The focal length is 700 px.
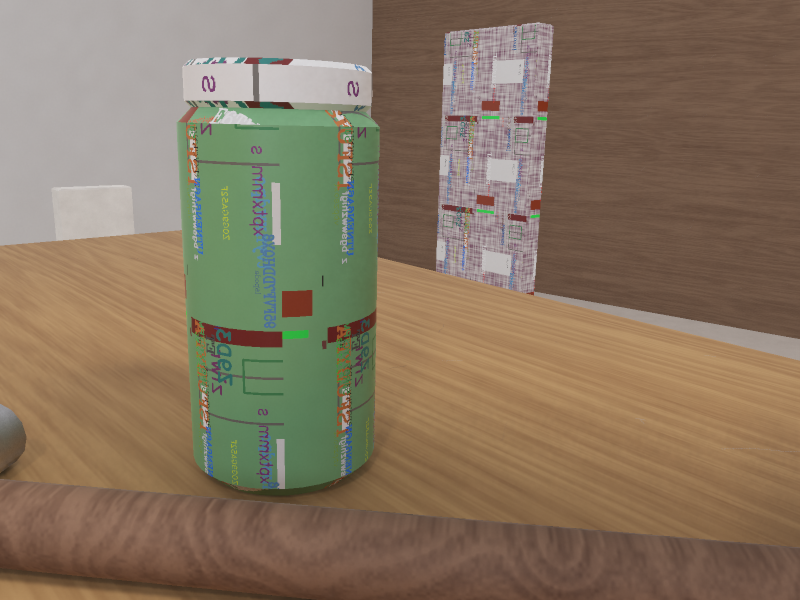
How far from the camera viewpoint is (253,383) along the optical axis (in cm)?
23.8

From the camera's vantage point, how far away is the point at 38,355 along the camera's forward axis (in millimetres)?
394

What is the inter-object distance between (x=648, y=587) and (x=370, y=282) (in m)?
0.131

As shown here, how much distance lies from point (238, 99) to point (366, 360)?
10.1 centimetres

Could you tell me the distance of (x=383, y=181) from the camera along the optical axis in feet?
12.492

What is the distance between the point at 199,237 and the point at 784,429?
27.1 cm

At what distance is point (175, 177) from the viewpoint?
9.447 ft

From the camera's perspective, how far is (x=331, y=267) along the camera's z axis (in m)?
0.234

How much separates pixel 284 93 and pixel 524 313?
1.067 ft

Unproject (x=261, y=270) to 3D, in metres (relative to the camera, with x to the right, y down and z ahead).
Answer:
(-0.045, -0.010, 0.228)

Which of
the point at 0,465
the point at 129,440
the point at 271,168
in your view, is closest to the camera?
the point at 271,168

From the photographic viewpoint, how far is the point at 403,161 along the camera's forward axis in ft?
12.146

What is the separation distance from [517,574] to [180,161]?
6.57 inches

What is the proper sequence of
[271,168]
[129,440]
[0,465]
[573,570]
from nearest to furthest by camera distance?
1. [573,570]
2. [271,168]
3. [0,465]
4. [129,440]

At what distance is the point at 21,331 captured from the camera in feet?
1.432

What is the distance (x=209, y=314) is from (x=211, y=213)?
1.36 inches

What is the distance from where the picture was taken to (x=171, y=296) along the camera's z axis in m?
0.530

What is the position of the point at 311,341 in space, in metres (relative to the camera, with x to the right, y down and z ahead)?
(-0.030, 0.014, 0.237)

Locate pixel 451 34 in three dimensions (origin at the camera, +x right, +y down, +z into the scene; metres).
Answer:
(0.131, -0.674, 1.782)

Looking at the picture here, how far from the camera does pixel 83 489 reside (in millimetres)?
206

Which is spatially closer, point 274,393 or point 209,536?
point 209,536

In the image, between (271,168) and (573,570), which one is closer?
(573,570)
